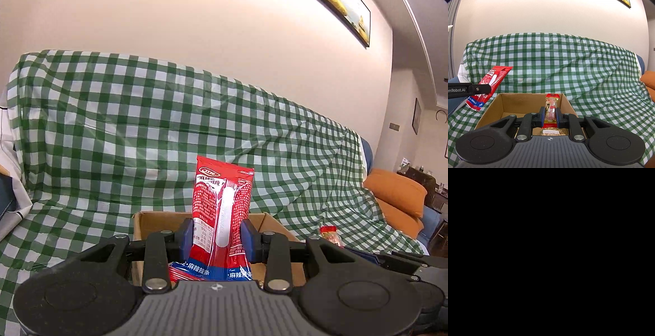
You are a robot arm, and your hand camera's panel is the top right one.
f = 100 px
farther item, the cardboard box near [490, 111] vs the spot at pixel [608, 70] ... The spot at pixel [608, 70]
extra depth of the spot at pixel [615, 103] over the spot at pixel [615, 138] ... 20.5 in
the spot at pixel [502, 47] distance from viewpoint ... 22.7 in
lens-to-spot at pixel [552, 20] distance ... 26.7 in
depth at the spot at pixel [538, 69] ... 24.7 in
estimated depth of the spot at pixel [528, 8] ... 24.1 in
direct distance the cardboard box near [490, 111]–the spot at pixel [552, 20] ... 30.9 in
